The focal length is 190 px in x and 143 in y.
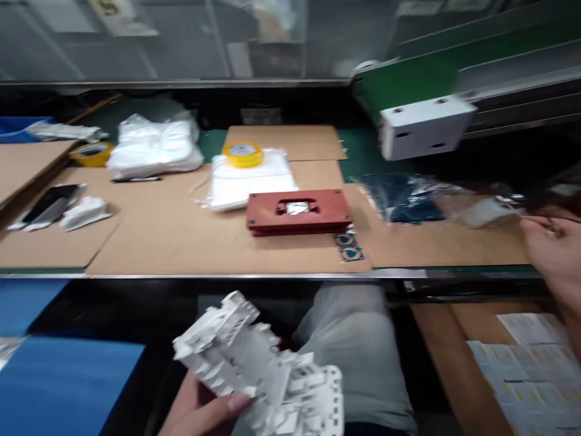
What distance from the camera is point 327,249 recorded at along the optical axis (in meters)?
0.398

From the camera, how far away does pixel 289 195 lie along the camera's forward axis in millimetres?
420

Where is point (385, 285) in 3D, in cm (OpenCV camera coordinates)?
(47.2, 44.2, 95.7)

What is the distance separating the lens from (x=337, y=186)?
1.702 ft

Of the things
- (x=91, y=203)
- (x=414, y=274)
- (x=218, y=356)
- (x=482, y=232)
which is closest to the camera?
(x=218, y=356)

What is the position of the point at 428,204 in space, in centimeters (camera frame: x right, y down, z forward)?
(32.9, -4.5, 46.0)

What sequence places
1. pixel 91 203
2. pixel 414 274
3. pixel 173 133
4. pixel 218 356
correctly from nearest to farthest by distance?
pixel 218 356 < pixel 414 274 < pixel 91 203 < pixel 173 133

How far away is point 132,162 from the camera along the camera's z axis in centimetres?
52.0

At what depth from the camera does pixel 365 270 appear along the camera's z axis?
0.370 meters

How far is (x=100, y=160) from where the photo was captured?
0.612 metres

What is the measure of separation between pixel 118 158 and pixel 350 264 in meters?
0.689

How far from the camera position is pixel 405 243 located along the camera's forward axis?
15.83 inches

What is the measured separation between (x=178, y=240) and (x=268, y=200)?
0.738 ft

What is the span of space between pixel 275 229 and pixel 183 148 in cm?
42.1

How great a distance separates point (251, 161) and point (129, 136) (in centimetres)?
41.6

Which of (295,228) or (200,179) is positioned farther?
(200,179)

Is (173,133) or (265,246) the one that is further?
(173,133)

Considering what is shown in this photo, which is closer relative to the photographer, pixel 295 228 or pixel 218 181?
pixel 295 228

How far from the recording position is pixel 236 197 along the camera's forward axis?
19.00 inches

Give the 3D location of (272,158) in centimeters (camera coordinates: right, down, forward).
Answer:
(-5.4, -23.8, 58.8)

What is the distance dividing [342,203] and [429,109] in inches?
9.08

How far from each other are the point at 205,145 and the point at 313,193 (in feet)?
1.595

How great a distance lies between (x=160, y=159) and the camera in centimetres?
52.4
